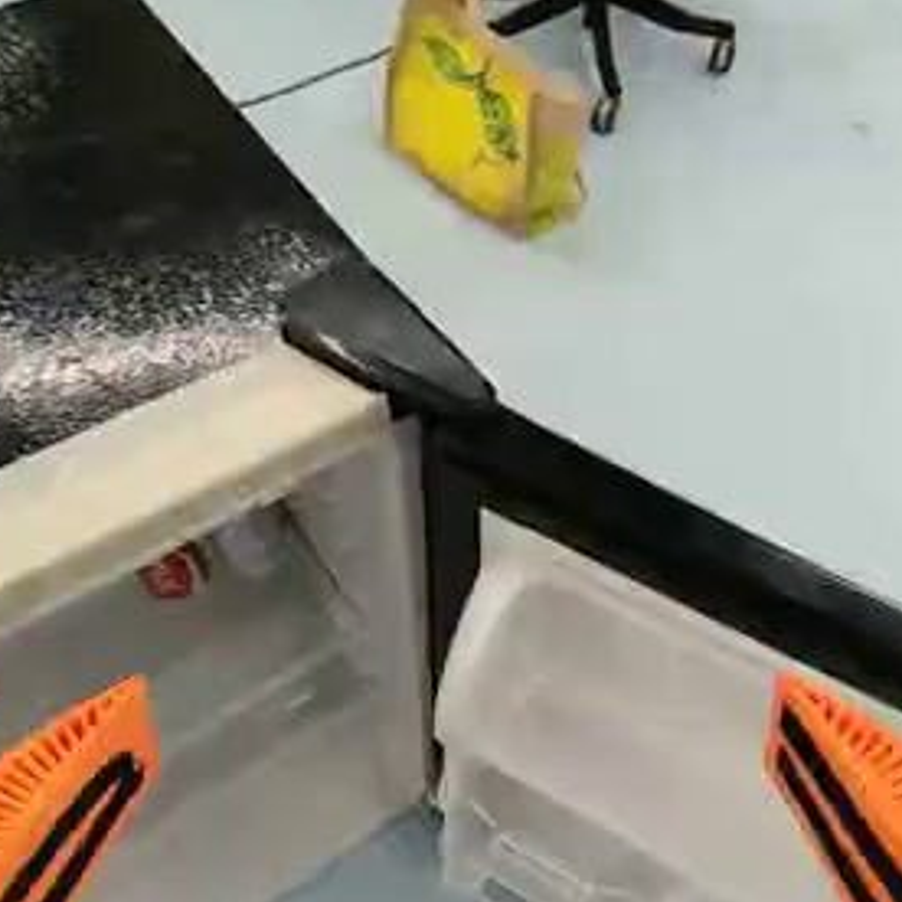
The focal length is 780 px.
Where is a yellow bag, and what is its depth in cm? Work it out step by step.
Location: (491, 122)
Edges: (402, 18), (570, 214)
Size in the image = √((570 − 402)² + (214 − 18)²) = 258 px
Real size ≈ 49.8 cm
Depth = focal length × real size ÷ size in the image = 780 × 49.8 ÷ 258 = 150.6 cm
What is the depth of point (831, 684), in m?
0.290
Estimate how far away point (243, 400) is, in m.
0.312
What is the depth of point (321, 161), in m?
1.692
